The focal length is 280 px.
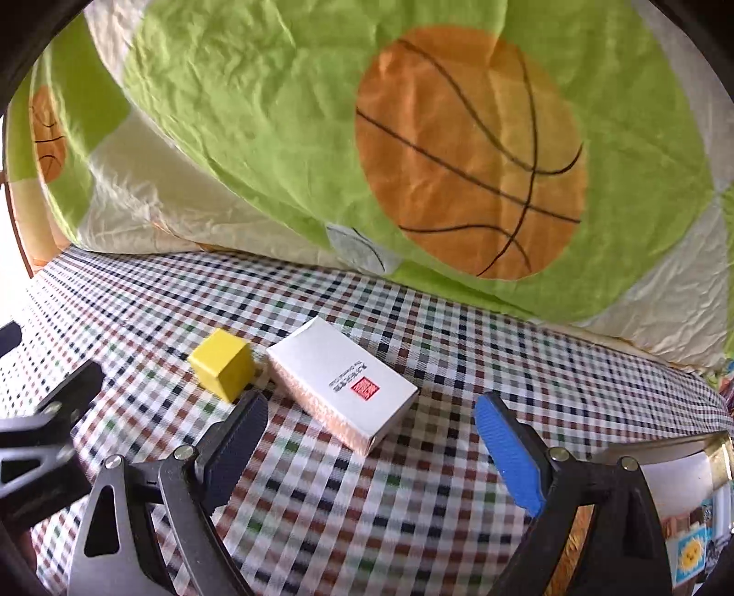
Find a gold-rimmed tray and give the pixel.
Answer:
[684, 454]

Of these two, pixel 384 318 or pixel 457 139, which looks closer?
pixel 457 139

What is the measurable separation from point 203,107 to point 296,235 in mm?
134

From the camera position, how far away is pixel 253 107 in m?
0.130

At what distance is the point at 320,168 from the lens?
0.155m

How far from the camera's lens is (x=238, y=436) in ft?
0.268

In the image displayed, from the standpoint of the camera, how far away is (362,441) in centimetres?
12.3

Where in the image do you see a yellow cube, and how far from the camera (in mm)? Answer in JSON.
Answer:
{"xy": [224, 365], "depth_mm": 133}

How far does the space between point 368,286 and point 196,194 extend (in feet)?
0.584

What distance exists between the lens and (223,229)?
22.6cm

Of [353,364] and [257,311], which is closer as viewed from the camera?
[353,364]

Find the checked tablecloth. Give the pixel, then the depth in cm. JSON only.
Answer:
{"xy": [367, 504], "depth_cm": 11.6}

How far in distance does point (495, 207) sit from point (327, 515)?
0.192 m

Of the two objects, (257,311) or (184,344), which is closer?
(184,344)

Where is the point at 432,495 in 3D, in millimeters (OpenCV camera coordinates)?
(32, 93, 122)

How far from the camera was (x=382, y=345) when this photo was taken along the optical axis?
192mm

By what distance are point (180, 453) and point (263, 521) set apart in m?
0.067

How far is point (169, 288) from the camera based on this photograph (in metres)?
0.211

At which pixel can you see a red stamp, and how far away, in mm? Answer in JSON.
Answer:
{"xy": [366, 389], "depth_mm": 139}

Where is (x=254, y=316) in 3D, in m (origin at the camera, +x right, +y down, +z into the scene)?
(-0.087, 0.000, 0.200)

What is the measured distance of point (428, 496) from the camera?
12.1 cm
